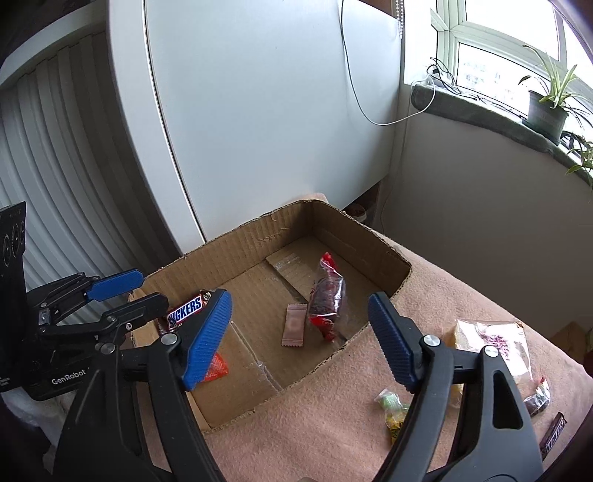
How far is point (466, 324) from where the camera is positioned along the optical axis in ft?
0.587

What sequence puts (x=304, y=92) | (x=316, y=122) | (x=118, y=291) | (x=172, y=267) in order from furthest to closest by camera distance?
(x=316, y=122)
(x=304, y=92)
(x=172, y=267)
(x=118, y=291)

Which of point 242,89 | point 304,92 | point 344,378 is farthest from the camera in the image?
point 304,92

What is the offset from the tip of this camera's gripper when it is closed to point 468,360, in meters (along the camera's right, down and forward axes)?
(0.063, 0.011, -0.071)

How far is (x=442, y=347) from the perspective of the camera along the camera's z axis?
64 millimetres

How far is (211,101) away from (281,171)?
0.564ft

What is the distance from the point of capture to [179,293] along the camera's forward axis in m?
0.237

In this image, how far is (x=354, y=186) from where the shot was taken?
1.919ft

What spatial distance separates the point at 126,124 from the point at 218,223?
7.69 inches

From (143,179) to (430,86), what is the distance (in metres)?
0.702

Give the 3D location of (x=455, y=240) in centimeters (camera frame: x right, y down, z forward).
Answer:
(52.1, 2.2, 62.7)

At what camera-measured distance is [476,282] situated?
611 mm

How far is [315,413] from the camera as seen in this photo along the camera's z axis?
6.30 inches

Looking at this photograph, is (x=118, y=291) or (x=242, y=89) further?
(x=242, y=89)

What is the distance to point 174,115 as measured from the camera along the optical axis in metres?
0.199

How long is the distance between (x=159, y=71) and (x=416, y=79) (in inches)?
28.26

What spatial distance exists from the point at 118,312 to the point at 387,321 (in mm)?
160

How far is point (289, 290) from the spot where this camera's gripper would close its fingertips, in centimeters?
13.7

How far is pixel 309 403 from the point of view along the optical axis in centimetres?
16.8

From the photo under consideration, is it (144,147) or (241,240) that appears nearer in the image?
(144,147)

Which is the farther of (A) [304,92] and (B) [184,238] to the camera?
(A) [304,92]

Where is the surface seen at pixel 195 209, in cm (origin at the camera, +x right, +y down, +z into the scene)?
(-13.7, -3.3, 28.1)

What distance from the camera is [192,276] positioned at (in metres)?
0.241

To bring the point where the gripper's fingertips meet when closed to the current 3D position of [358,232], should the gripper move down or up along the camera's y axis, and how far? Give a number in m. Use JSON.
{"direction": "up", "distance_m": 0.039}

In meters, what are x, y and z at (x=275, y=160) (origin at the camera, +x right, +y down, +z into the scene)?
(-0.035, -0.117, 0.347)

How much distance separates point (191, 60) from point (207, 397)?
349 mm

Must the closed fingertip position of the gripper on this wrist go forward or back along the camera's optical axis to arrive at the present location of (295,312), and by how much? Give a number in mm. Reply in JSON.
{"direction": "forward", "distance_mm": 109}
